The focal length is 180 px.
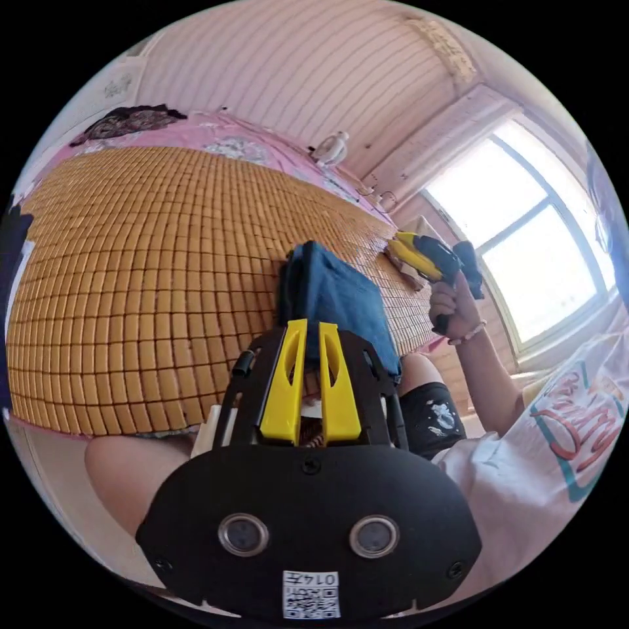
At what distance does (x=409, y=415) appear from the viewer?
1.060 ft

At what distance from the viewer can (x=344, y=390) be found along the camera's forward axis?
0.08 m

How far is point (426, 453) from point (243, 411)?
326mm

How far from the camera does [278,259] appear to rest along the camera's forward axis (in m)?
0.31

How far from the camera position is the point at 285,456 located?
0.155 ft

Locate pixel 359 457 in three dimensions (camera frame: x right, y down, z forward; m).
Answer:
(0.013, 0.042, 0.047)

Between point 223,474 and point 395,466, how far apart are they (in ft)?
0.17

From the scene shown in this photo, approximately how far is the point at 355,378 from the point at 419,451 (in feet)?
0.98

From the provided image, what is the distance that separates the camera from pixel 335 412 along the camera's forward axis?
67mm

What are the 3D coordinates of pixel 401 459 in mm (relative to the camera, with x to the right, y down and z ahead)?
(27, 44, 45)

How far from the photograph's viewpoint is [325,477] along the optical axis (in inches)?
1.64

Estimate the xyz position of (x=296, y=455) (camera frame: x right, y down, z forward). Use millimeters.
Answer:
(-6, 41, 48)

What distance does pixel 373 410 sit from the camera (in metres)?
0.07

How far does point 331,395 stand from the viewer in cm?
7.4

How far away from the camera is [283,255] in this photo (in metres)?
0.32

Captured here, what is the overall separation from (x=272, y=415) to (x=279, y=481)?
2.7 cm

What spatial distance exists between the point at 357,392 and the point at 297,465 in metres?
0.04

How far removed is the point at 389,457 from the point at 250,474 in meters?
0.04
